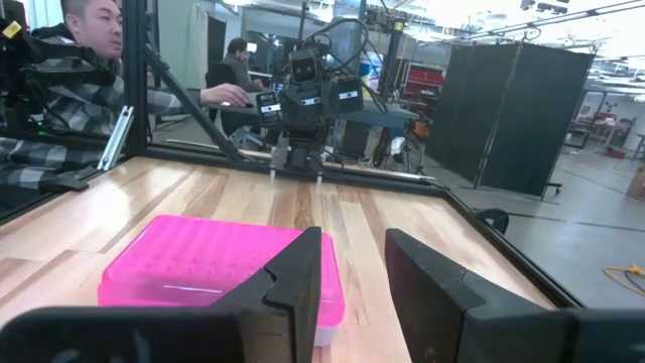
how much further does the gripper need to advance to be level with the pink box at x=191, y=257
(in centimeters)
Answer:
That'd be 16.2 centimeters.
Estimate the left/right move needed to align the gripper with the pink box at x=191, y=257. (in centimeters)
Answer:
Approximately 13.2 centimeters left.
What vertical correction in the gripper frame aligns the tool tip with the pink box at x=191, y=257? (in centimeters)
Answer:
The gripper should go 11.3 centimeters down.
